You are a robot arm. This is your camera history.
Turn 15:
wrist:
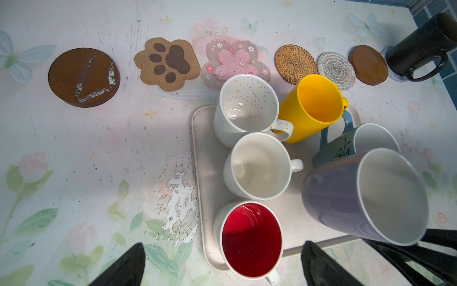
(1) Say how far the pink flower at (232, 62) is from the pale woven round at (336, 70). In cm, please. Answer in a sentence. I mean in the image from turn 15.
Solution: The direct distance between the pink flower at (232, 62) and the pale woven round at (336, 70) works out to 26.5 centimeters.
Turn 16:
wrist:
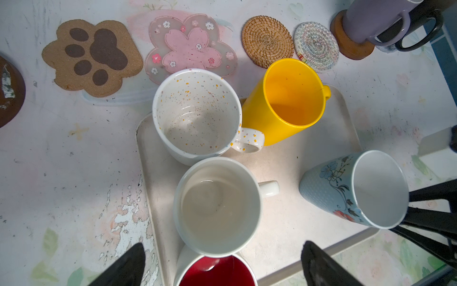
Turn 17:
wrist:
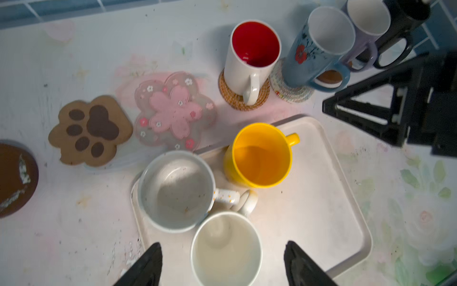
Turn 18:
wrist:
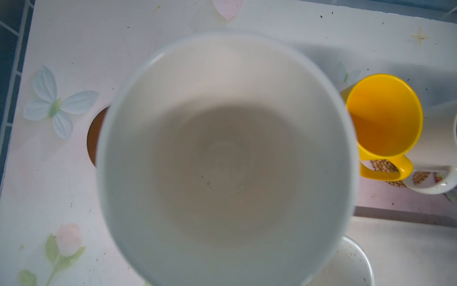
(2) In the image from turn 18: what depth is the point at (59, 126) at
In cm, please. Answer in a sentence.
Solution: Measured from the camera, the point at (59, 126) is 25.1 centimeters away.
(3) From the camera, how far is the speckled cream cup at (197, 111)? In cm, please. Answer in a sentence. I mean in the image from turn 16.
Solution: The distance from the camera to the speckled cream cup at (197, 111) is 25.0 centimeters.
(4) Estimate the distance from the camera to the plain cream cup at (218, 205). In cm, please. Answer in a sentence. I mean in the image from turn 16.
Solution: Looking through the camera, the plain cream cup at (218, 205) is about 23.6 centimeters away.
